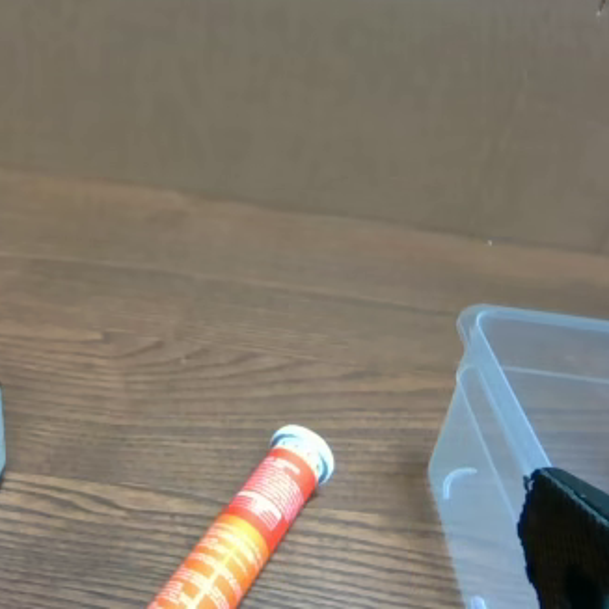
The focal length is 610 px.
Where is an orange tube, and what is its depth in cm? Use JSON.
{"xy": [215, 578], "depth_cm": 22.8}
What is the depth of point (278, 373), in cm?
38.8
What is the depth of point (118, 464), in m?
0.305
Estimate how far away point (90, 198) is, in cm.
57.9
